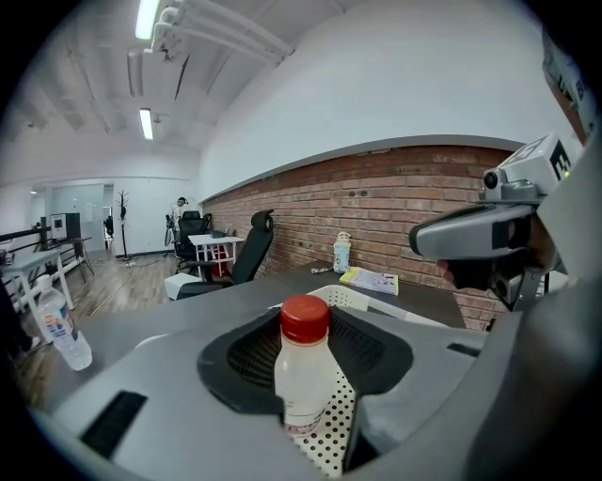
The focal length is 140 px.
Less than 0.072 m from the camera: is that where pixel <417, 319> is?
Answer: No
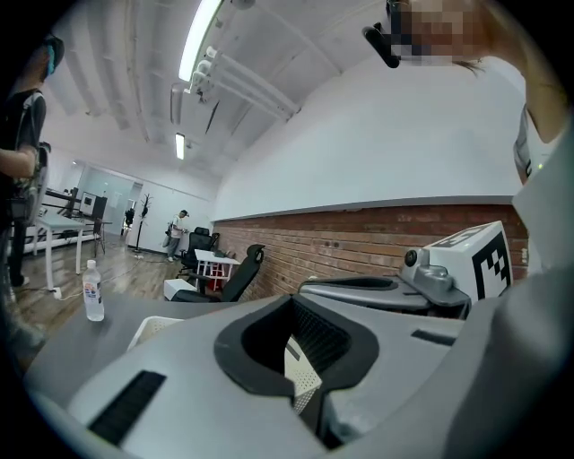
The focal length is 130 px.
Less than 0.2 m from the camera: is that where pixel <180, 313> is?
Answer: No
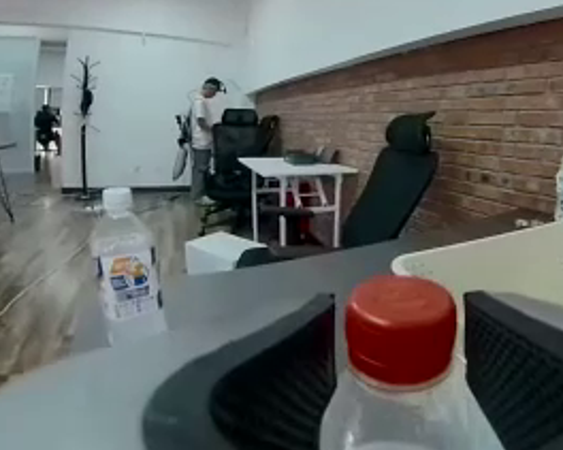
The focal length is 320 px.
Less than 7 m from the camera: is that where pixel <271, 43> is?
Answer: Yes
